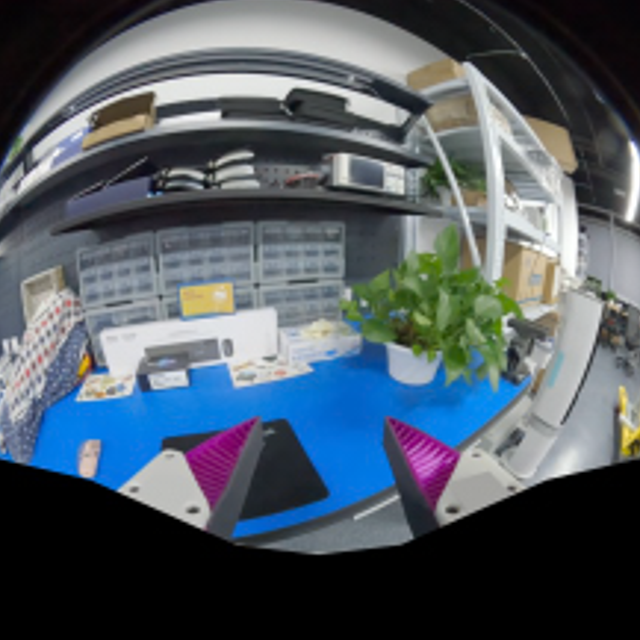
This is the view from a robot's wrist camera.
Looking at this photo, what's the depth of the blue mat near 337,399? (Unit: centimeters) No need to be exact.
56 centimeters
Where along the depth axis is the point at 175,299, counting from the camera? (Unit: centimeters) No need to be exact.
65 centimeters
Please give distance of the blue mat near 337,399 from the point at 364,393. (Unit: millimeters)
68 millimeters
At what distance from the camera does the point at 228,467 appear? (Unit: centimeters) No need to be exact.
10 centimeters
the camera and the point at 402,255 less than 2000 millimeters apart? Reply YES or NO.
YES
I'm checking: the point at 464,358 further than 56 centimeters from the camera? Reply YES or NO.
NO
